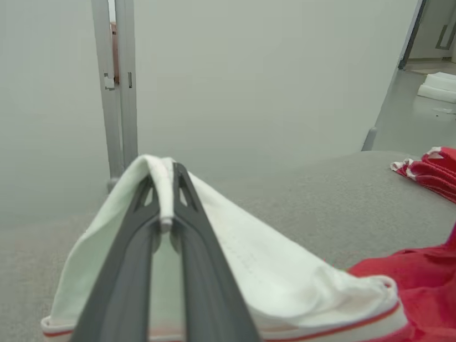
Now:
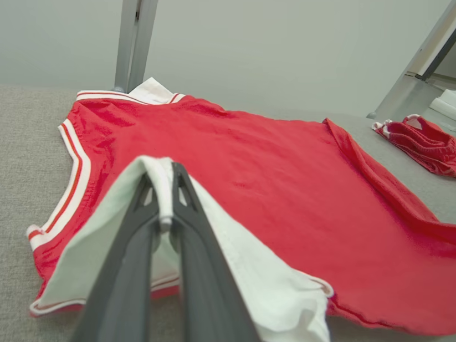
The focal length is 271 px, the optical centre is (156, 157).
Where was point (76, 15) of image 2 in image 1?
[57, 122]
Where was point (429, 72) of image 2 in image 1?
[404, 60]
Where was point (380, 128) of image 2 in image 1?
[402, 169]
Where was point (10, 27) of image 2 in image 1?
out of view
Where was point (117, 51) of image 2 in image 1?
[106, 144]
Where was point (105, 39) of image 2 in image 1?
[91, 136]
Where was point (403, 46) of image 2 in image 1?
[383, 60]
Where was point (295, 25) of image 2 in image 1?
[274, 72]
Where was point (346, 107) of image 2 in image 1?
[345, 130]
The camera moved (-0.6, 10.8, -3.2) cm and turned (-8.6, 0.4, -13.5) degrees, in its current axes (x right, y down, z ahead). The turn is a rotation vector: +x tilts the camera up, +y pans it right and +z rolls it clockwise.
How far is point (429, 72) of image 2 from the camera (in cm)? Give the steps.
Same point in image 1: (404, 60)
Lens distortion: too large to triangulate
Depth: about 328.6 cm
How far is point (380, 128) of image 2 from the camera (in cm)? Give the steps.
Same point in image 1: (402, 169)
Lens distortion: too large to triangulate
Depth: about 50.3 cm
